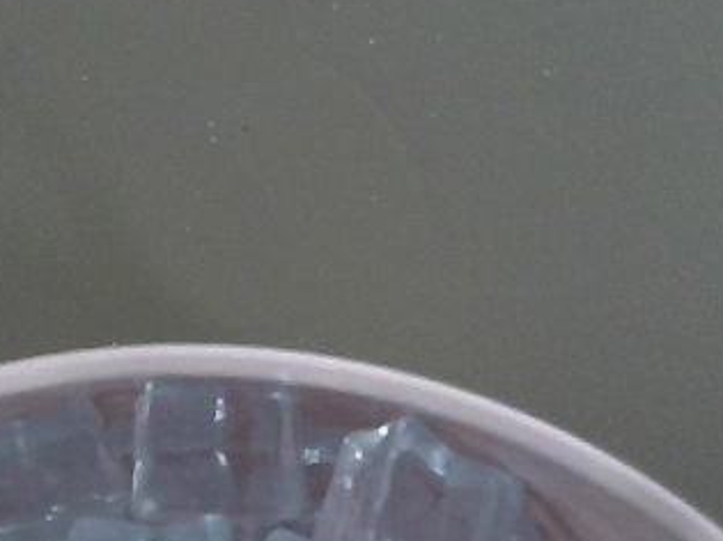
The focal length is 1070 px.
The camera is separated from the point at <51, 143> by 215 millimeters.
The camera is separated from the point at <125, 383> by 156 millimeters.
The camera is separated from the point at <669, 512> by 222 millimeters.
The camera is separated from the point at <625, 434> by 228 millimeters.
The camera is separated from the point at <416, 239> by 222 millimeters.
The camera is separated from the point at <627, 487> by 223 millimeters.
